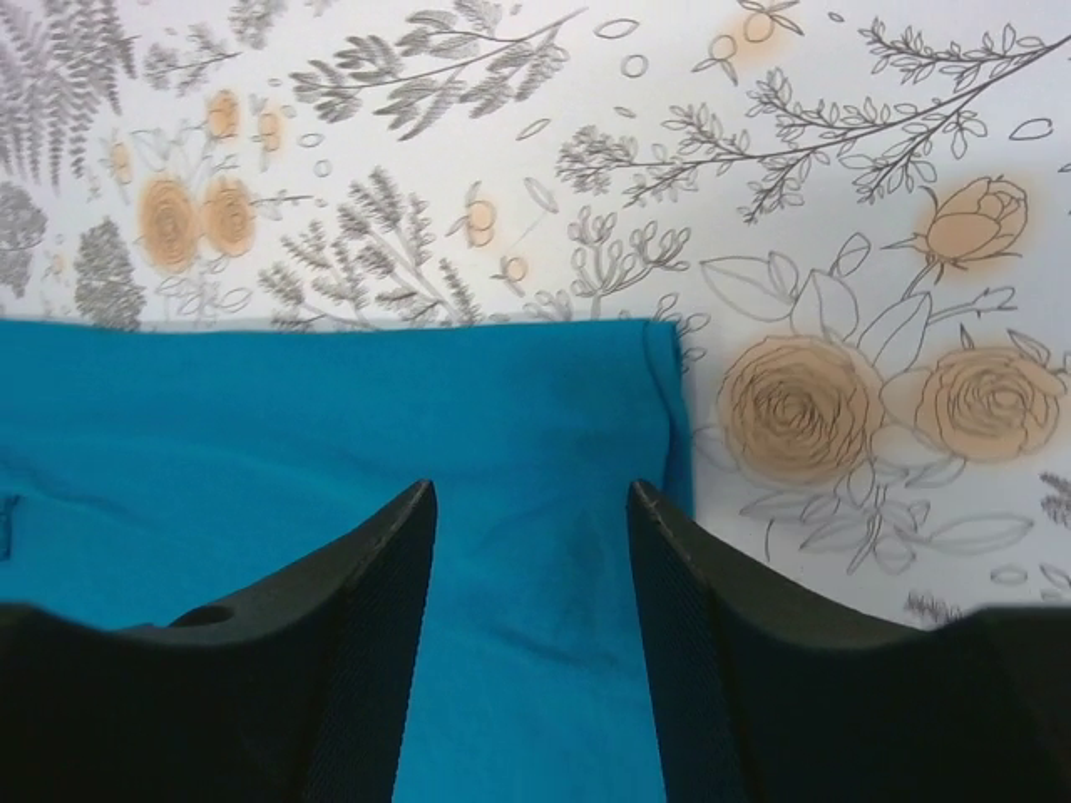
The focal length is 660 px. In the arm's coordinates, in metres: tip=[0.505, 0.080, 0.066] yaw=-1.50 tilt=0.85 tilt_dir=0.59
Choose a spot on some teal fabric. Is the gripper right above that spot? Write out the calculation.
Teal fabric: pixel (176, 467)
Where the gripper would land: (615, 451)
Offset right in the picture ~ -0.216 m
Offset up in the picture ~ -0.032 m
Picture right, in the arm's axes = (cos(yaw), sin(yaw)) = (cos(-1.50), sin(-1.50)) = (0.071, -0.997)
Picture up, in the arm's axes = (-sin(yaw), cos(yaw)) = (0.997, 0.071)
Move = offset right * picture right + offset up * picture up = -0.216 * (0.071, -0.997) + (-0.032) * (0.997, 0.071) = (-0.047, 0.213) m
Goal = tip + move = (0.505, 0.080) + (-0.047, 0.213) = (0.458, 0.293) m
Length of the move = sqrt((-0.047)**2 + 0.213**2) = 0.218 m
Lined up (within 0.02 m)? 0.218 >= 0.02, so no
